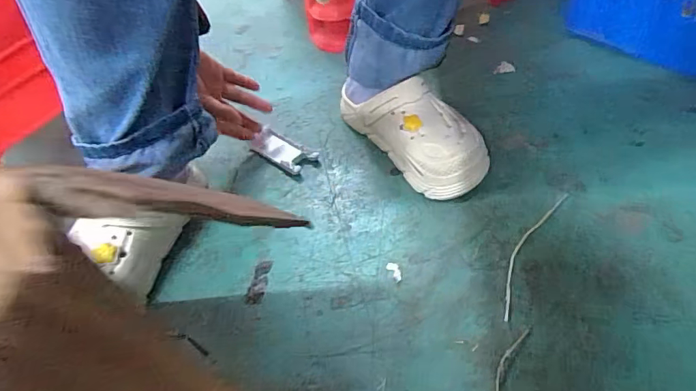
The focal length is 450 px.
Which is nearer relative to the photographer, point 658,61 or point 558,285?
point 558,285

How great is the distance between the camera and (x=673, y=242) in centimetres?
41.5

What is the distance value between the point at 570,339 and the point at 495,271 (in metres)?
0.086

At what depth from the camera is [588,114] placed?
57.3 cm

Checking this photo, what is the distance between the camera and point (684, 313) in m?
0.366

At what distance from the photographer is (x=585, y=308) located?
1.265 feet

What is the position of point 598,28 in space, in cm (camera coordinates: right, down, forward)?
(37.7, -25.1, 63.8)

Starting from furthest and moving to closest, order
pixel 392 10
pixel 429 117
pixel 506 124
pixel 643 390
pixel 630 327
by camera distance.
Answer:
pixel 506 124 → pixel 429 117 → pixel 392 10 → pixel 630 327 → pixel 643 390

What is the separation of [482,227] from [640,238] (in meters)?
0.155

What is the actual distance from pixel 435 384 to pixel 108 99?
1.163 ft

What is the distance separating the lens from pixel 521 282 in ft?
1.344

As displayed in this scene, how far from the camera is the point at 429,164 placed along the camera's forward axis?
473 mm

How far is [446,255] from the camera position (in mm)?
449

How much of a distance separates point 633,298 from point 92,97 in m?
0.491

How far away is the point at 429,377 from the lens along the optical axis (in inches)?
14.68

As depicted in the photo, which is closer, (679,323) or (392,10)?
(679,323)

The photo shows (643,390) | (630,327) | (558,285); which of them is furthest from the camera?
(558,285)

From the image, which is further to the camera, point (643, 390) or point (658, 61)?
point (658, 61)

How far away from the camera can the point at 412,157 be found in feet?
1.589

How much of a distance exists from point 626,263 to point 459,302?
0.545 feet

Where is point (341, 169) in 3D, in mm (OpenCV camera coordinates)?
(-5, -32, 558)

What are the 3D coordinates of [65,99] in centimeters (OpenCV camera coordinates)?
(-22.8, -7.9, 39.6)

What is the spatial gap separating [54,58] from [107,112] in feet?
0.180
